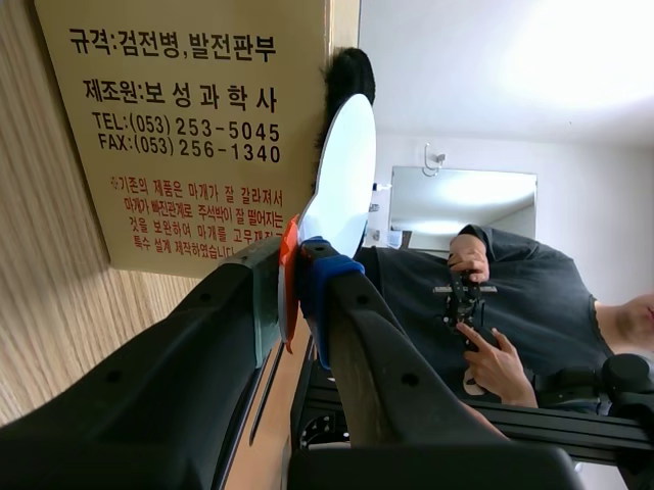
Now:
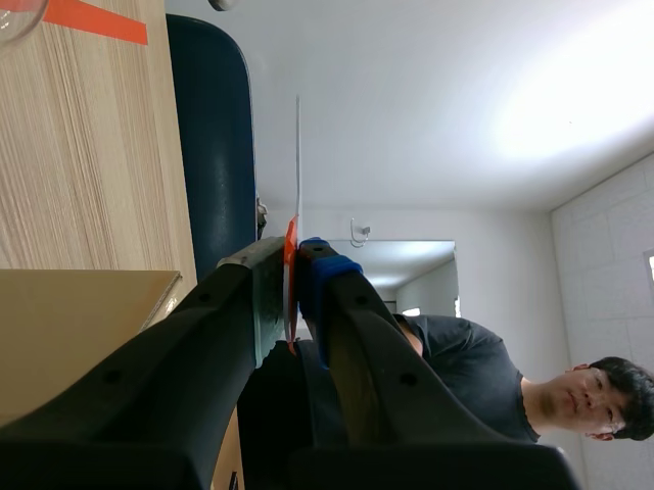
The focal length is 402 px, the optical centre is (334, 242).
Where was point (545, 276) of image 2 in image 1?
[638, 220]
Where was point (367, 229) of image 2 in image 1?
[441, 156]
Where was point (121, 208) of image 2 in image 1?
out of view
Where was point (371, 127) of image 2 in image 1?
[464, 29]
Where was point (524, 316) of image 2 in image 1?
[607, 262]
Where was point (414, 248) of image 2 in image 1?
[491, 181]
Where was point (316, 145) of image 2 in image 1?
[400, 52]
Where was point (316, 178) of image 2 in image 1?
[395, 94]
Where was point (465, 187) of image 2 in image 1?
[559, 112]
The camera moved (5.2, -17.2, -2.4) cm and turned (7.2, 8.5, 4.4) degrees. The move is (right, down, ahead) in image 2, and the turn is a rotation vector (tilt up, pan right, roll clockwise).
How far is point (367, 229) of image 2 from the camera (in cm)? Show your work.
Same point in image 1: (441, 156)
Lens distortion: small
Corrected for the turn = (441, 156) rotated by (-7.2, -8.5, -4.4) degrees = (373, 204)
Parallax in y = 204 - 229 = -25 px
Pixels from centre = 204 - 242 = -38 px
Depth = (focal length · move down - pixels from centre · move ahead) / parallax = (402 · (-17.2) - (-38) · (-2.4)) / (-25) = (-6914.4 - 91.2) / (-25) = -7005.6 / (-25) = 280.2 cm
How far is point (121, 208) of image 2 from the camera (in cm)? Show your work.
Same point in image 1: out of view, so can't triangulate
Depth by eye ≈ 35.2 cm
